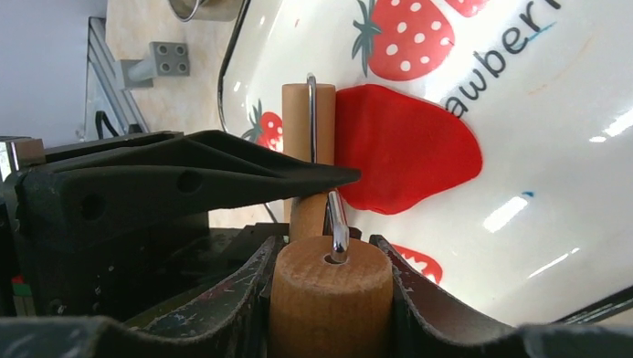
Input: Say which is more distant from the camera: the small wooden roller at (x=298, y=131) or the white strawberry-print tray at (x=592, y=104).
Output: small wooden roller
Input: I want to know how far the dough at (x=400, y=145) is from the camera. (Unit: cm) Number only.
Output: 21.1
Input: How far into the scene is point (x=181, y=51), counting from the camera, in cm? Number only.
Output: 39.1
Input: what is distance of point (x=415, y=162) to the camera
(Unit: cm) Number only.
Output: 20.6
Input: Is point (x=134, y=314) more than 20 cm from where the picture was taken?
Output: no
